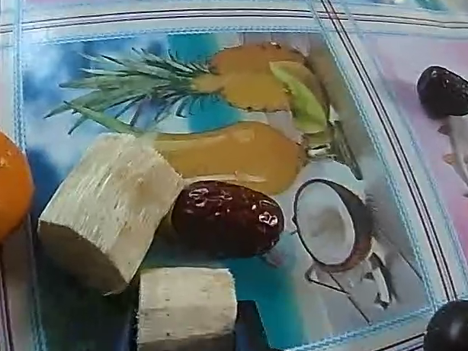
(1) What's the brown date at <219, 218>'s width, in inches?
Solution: 0.9 in
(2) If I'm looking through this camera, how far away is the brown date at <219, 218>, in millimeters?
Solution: 132 mm
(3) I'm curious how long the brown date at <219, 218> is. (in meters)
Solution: 0.031 m
